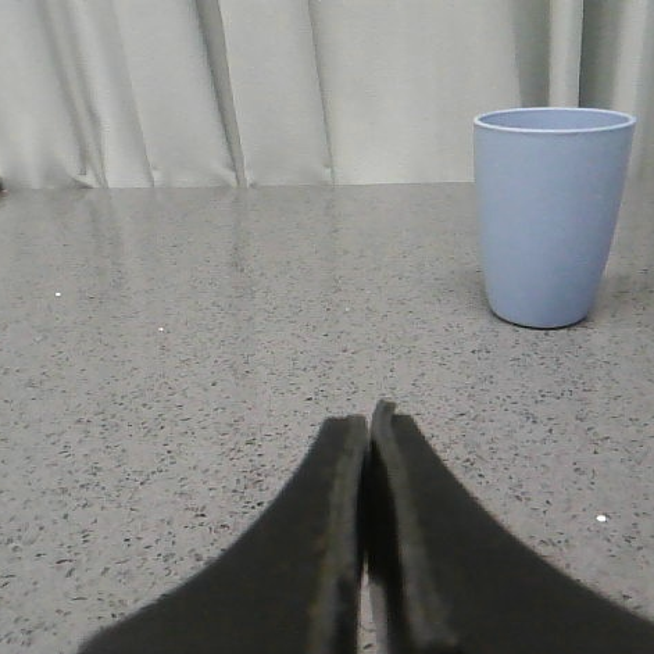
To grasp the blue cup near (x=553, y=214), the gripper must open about 6.8 cm.
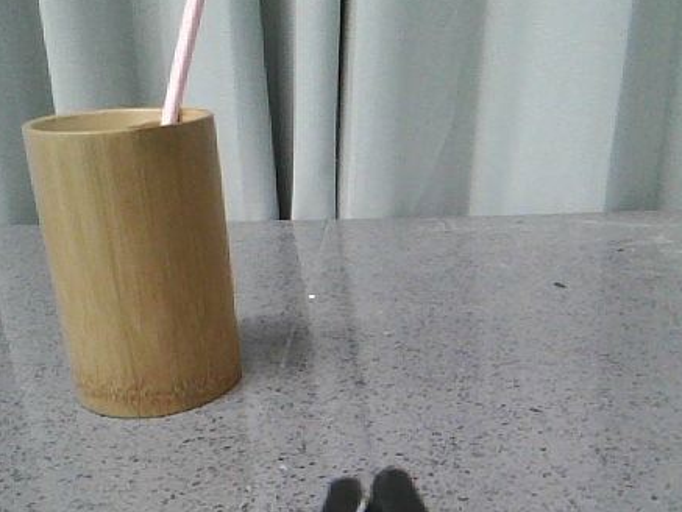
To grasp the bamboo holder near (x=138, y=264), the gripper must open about 7.5 cm.
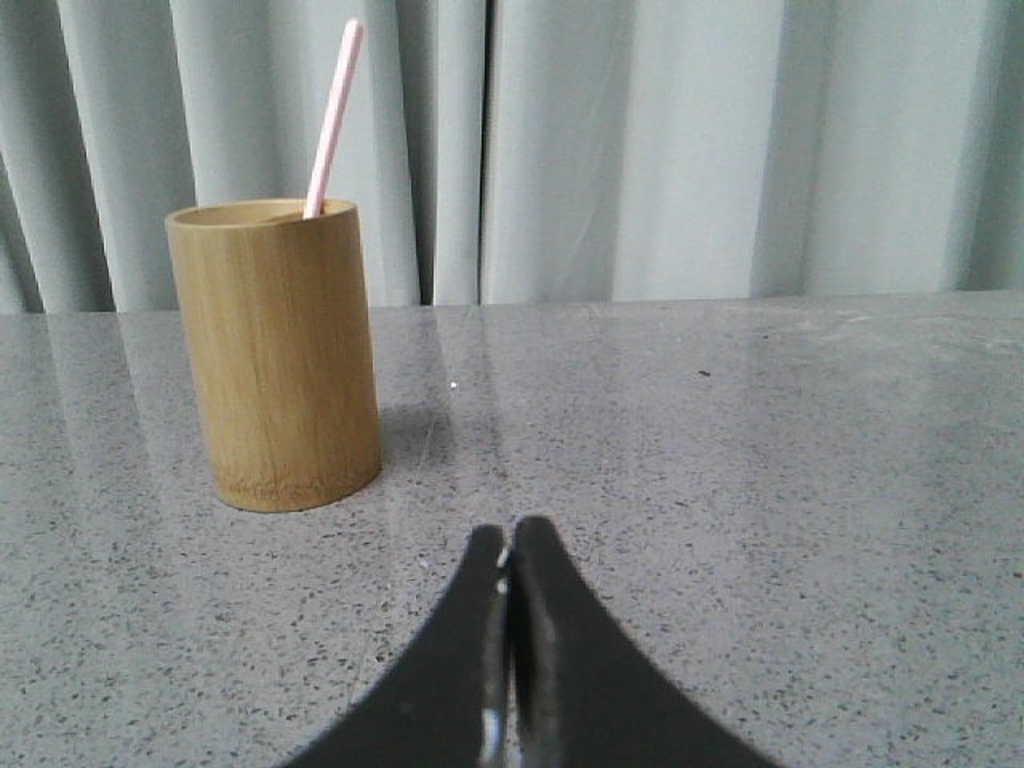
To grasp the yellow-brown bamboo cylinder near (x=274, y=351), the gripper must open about 7.6 cm.
